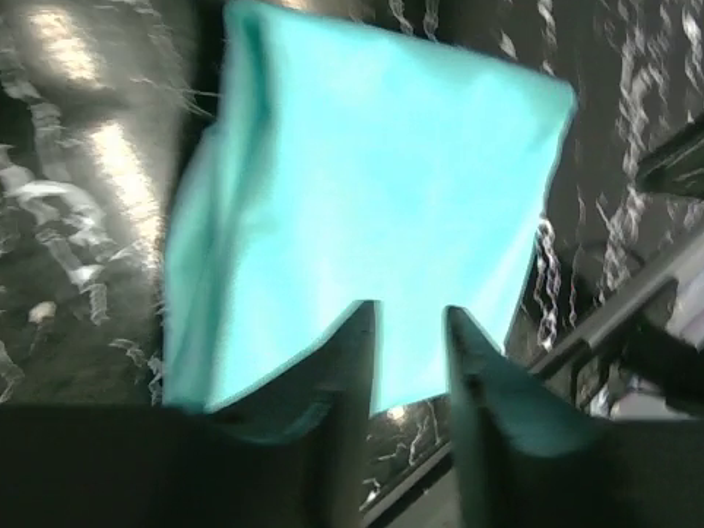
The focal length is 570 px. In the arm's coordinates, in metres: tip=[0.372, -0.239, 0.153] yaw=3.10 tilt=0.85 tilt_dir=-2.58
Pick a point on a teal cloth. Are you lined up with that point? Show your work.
Teal cloth: pixel (376, 164)
Spot straight below the gripper: (199, 193)
Offset right in the picture ≈ 0.087 m
Offset up in the picture ≈ -0.002 m
Picture right, in the arm's axes = (cos(yaw), sin(yaw)) = (cos(3.10), sin(3.10)) = (-0.999, 0.042)
Picture up, in the arm's axes = (-sin(yaw), cos(yaw)) = (-0.042, -0.999)
Move = offset right × picture right + offset up × picture up = 0.087 × (-0.999, 0.042) + (-0.002) × (-0.042, -0.999) = (-0.087, 0.006) m
Goal = tip + move = (0.372, -0.239) + (-0.087, 0.006) = (0.285, -0.233) m
Distance to move = √((-0.087)² + 0.006²) = 0.087 m
Lined up (within 0.02 m)? 0.087 ≥ 0.02, so no
